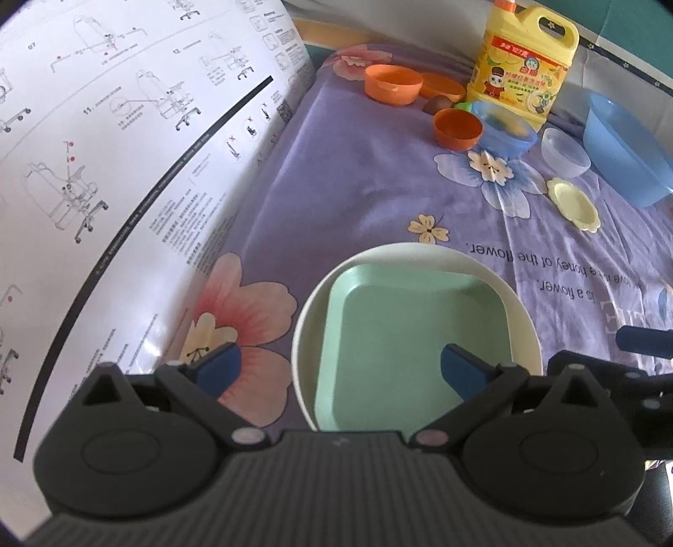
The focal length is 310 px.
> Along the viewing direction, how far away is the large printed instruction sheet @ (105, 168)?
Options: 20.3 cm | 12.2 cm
20.3 cm
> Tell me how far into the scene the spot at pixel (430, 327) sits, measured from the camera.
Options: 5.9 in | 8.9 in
8.9 in
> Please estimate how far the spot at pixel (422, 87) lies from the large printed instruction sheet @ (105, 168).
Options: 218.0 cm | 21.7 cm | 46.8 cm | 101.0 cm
46.8 cm
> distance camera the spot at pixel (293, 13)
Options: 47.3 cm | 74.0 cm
47.3 cm
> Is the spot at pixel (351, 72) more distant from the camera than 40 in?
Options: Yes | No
No
